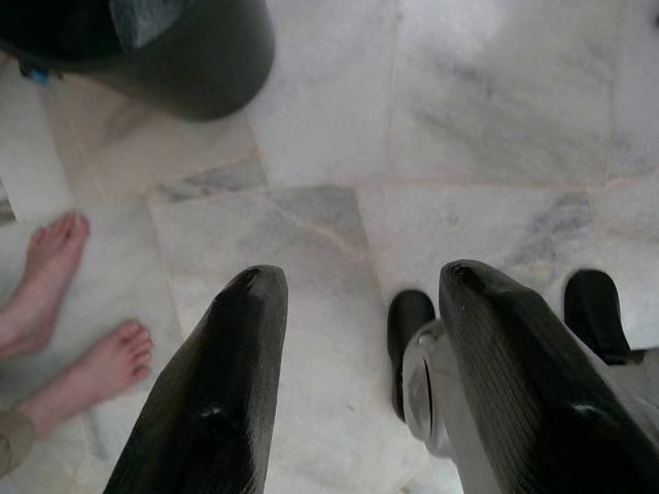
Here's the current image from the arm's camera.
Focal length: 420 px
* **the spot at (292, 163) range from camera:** 66.5 cm
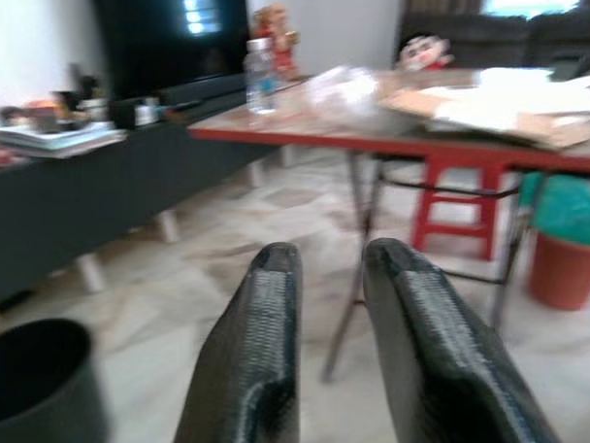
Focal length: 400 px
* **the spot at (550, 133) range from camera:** 53.5 cm
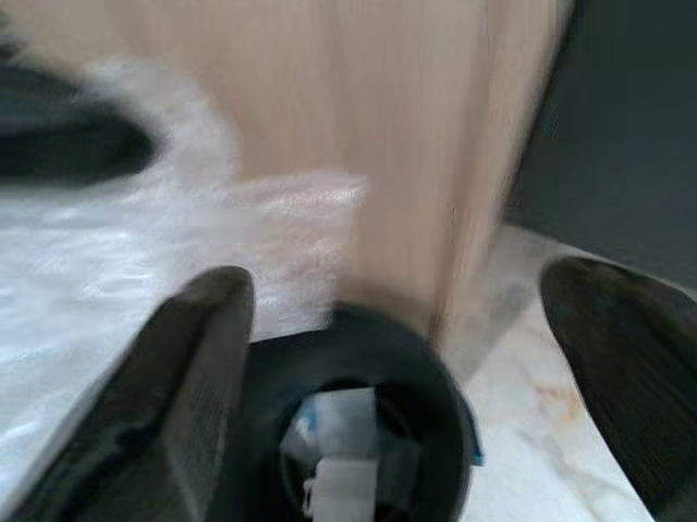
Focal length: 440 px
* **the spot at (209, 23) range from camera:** 31.5 cm
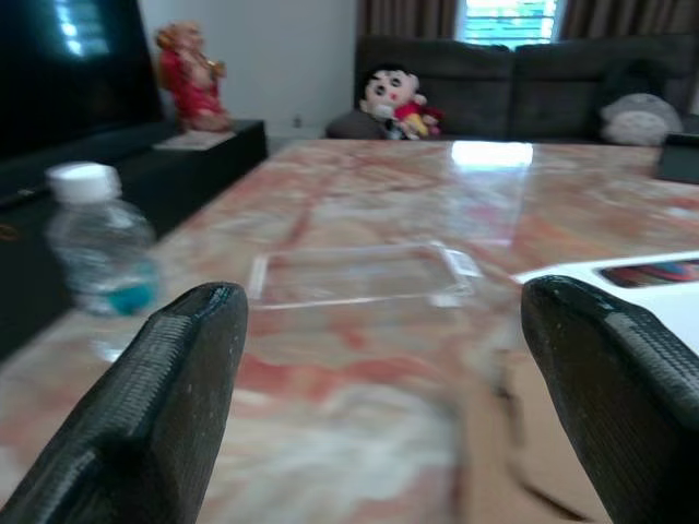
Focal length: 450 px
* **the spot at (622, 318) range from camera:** 7.2 cm
